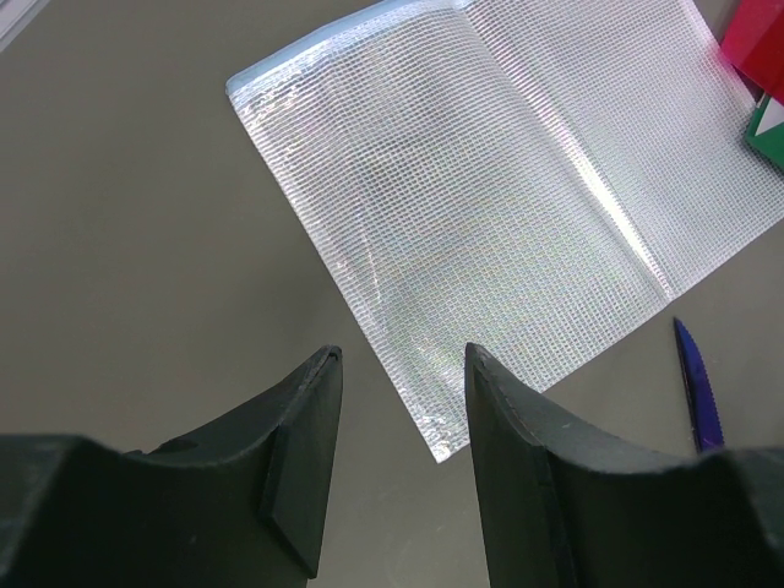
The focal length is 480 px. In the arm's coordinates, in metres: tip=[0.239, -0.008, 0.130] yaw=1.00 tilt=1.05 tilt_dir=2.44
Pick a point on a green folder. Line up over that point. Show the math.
Green folder: pixel (757, 140)
Spot straight below the gripper: (355, 365)
Error right in the picture ≈ 0.259 m
Error up in the picture ≈ 0.146 m
Picture right, in the arm's axes = (cos(yaw), sin(yaw)) = (cos(1.00), sin(1.00)) = (0.540, 0.841)
Picture up, in the arm's axes = (-sin(yaw), cos(yaw)) = (-0.841, 0.540)
Move = error right × picture right + error up × picture up = 0.259 × (0.540, 0.841) + 0.146 × (-0.841, 0.540) = (0.017, 0.297) m
New position = tip + move = (0.239, -0.008) + (0.017, 0.297) = (0.256, 0.289) m
Length of the move = √(0.017² + 0.297²) = 0.297 m
Lined up before moving (within 0.02 m)? 0.297 ≥ 0.02, so no
